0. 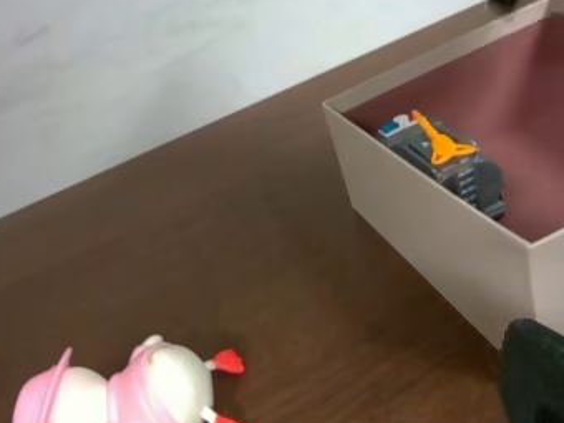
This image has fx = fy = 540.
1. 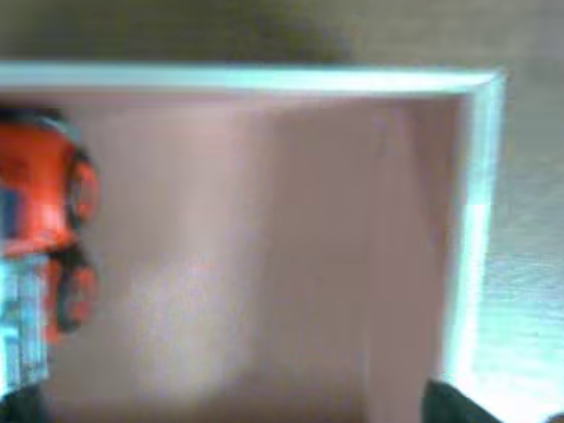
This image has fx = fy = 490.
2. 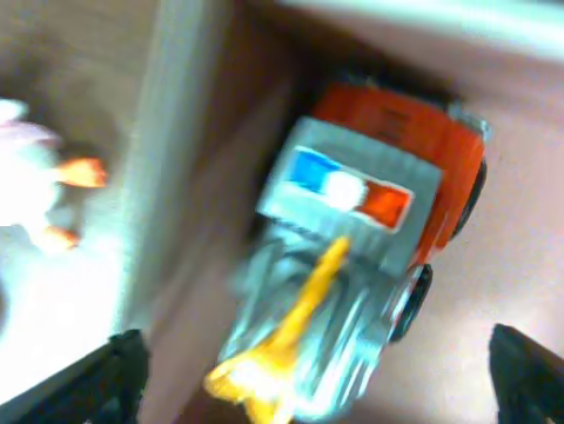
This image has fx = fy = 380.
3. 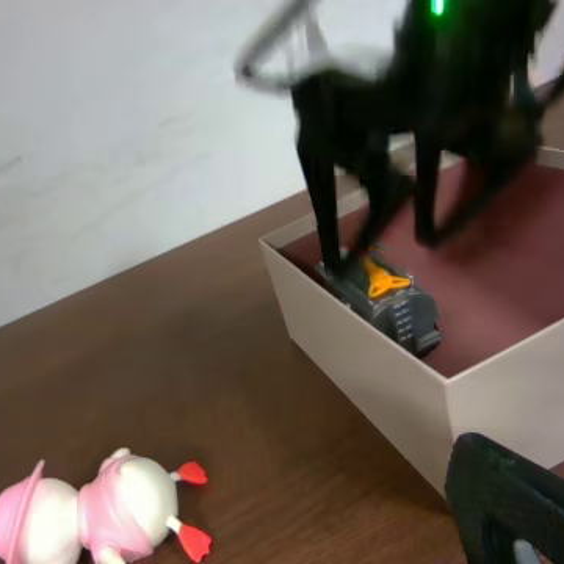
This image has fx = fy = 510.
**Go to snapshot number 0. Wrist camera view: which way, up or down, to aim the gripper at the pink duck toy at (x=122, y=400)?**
Down

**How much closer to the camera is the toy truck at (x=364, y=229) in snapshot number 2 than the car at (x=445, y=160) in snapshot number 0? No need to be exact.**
21 cm

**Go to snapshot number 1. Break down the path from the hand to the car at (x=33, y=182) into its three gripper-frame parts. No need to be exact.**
Left: 7 cm, up: 1 cm, forward: 10 cm

